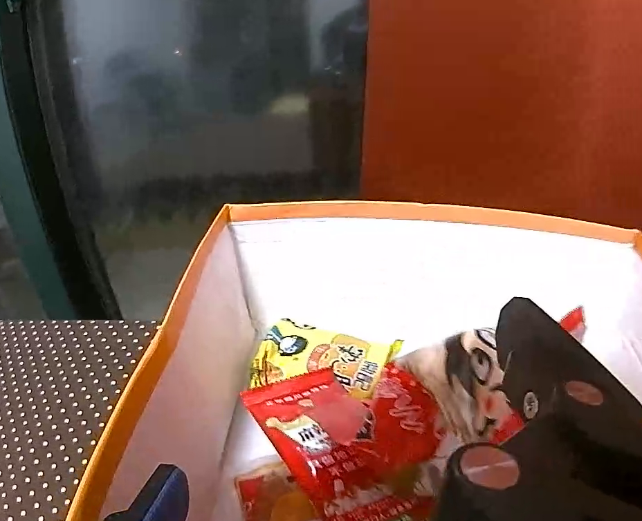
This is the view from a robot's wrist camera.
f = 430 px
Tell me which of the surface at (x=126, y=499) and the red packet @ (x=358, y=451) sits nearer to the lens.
the surface at (x=126, y=499)
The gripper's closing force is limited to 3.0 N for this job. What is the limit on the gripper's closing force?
3.0 N
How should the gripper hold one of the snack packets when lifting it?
Gently, without crushing the contents
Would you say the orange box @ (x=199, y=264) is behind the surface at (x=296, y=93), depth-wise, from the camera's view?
nope
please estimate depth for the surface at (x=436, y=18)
22.4 centimetres
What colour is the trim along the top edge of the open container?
Orange
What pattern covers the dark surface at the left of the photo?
It is covered in rows of small, light-coloured dots.
